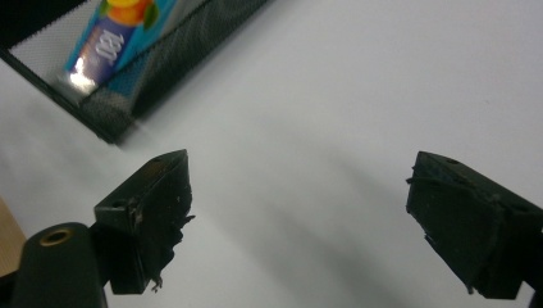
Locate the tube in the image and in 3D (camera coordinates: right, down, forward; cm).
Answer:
[109, 39], at (-13.0, -9.2, 22.2)

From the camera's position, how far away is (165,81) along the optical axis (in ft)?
0.889

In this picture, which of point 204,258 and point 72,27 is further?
point 72,27

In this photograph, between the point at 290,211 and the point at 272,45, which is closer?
the point at 290,211

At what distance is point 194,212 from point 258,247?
0.189 ft

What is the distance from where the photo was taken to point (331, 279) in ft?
0.574

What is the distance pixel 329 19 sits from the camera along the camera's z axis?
0.982ft

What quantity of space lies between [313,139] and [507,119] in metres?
0.146

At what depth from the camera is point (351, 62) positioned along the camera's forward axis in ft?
0.865

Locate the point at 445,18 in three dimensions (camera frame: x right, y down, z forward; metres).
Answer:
(0.171, -0.133, 0.272)

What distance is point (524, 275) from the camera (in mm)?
64

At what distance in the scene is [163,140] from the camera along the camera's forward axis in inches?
10.03

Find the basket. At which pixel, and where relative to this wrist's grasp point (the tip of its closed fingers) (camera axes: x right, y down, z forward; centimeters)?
[159,71], offset (-11.2, -8.3, 14.5)

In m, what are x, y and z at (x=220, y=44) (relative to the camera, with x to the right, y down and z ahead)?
(-0.056, -0.121, 0.309)

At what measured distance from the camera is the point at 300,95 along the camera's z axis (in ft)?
0.833

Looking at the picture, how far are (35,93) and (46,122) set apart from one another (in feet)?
0.194

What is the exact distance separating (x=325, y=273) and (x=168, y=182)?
136 millimetres

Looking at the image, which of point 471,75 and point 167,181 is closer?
point 167,181

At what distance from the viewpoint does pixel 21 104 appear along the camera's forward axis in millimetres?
316
